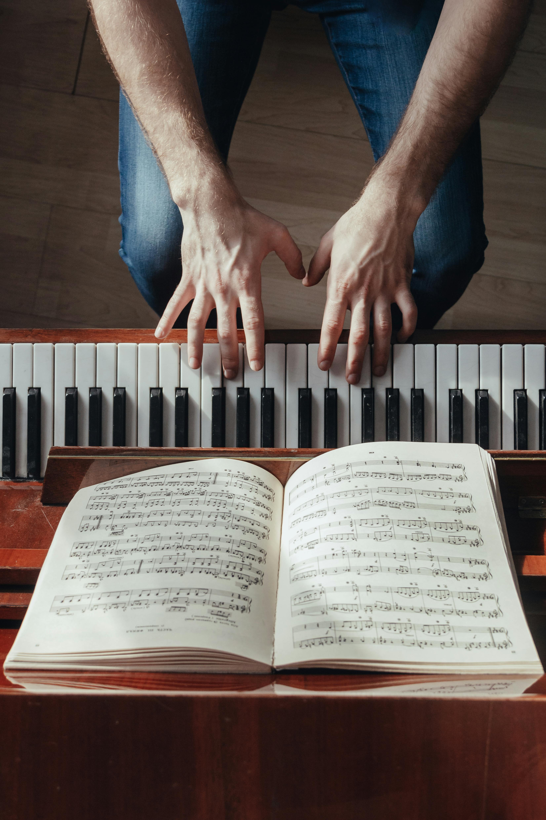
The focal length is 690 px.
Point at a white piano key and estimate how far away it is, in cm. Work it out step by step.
Location: (21, 399)
Opposite edges: (20, 476), (23, 342)
Span in pixels = √((23 − 20)² + (476 − 342)²) = 134 px
Actual span ≈ 14.9 cm
Distance from the camera = focal length × actual span / span in pixels = 690 × 14.9 / 134 = 76.7 cm
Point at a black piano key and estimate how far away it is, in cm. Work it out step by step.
Location: (33, 432)
Opposite edges: (33, 478), (34, 387)
Span in pixels = √((34 − 33)² + (478 − 387)²) = 91 px
Actual span ≈ 10.0 cm
Distance from the camera = focal length × actual span / span in pixels = 690 × 10.0 / 91 = 75.8 cm
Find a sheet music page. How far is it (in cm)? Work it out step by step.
Location: (163, 564)
Opposite edges: (23, 623), (278, 525)
Span in pixels = √((278 − 23)² + (623 − 525)²) = 273 px
Actual span ≈ 22.5 cm
Distance from the camera = focal length × actual span / span in pixels = 690 × 22.5 / 273 = 56.9 cm
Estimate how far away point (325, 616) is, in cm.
53.4
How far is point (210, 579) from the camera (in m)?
0.551
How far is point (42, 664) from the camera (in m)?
0.518
